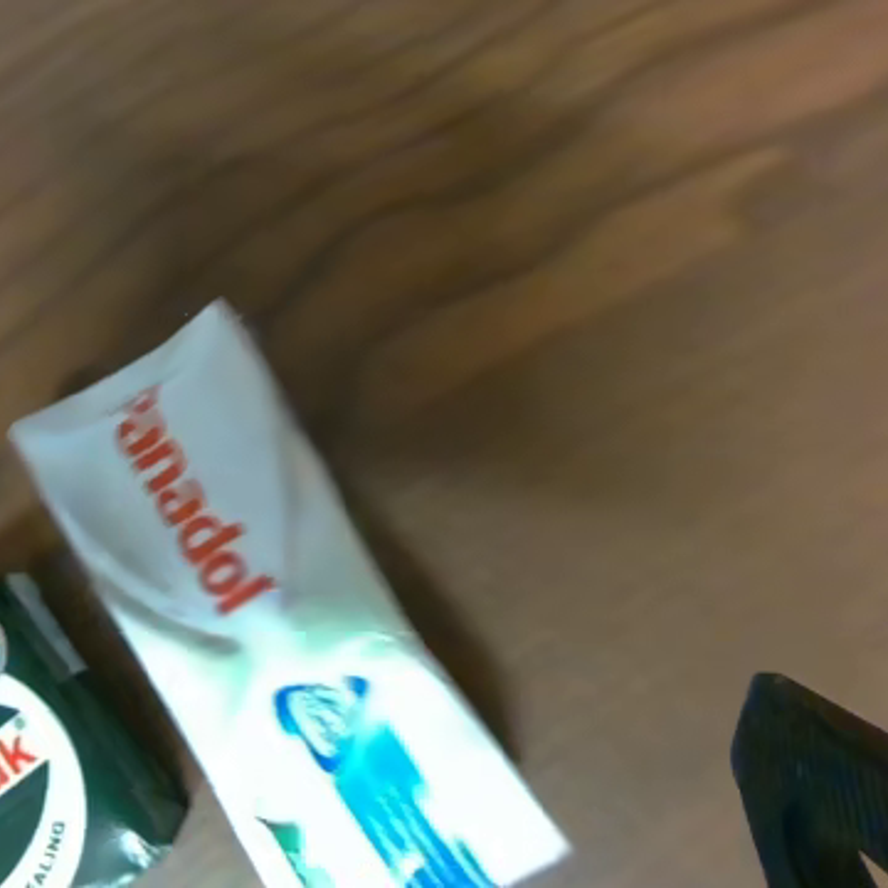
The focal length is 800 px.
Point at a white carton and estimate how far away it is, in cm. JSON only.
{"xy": [233, 642], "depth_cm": 14.1}
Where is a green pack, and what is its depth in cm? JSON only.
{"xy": [25, 765], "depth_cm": 14.4}
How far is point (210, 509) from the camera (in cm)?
14.5
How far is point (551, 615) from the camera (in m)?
0.175
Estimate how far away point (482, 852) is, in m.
0.137
